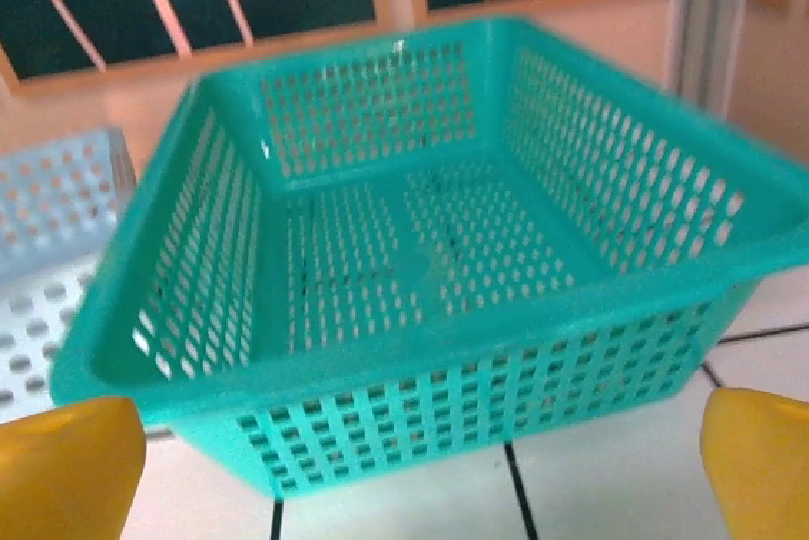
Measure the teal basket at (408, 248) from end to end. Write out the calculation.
True size ≈ 25.8 cm
Endpoints: (71, 330), (770, 151)
Size in the image = √((770 − 71)² + (330 − 151)²) = 722 px
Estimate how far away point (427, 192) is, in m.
0.436
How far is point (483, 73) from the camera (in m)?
0.464
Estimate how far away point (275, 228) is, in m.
0.419
